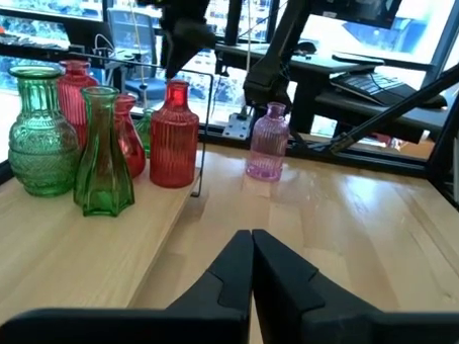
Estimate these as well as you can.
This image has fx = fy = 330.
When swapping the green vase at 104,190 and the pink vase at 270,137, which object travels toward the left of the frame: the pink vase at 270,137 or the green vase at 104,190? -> the pink vase
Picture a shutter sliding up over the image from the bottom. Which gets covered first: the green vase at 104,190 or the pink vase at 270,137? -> the green vase
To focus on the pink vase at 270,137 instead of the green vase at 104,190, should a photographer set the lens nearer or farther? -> farther
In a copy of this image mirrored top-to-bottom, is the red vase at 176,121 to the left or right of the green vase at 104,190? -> right
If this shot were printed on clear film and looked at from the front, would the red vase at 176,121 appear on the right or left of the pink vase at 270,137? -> left
